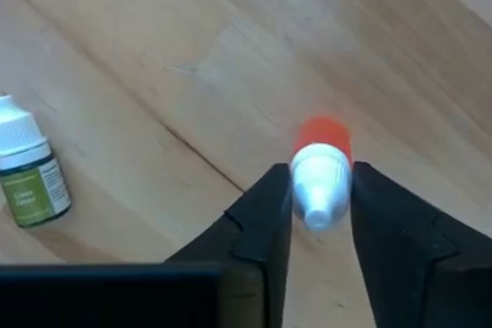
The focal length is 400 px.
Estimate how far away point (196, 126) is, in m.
0.14
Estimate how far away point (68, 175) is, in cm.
16.0
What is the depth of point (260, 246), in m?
0.06
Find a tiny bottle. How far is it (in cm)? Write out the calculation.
Position in the image: (27, 163)
Edges: (2, 97), (46, 222)
Size in pixels = sqrt((46 - 2)**2 + (222 - 97)**2) = 133 px
True size ~ 4.9 cm
Distance from the camera = focal length * true size / size in pixels = 400 * 4.9 / 133 = 14.7 cm
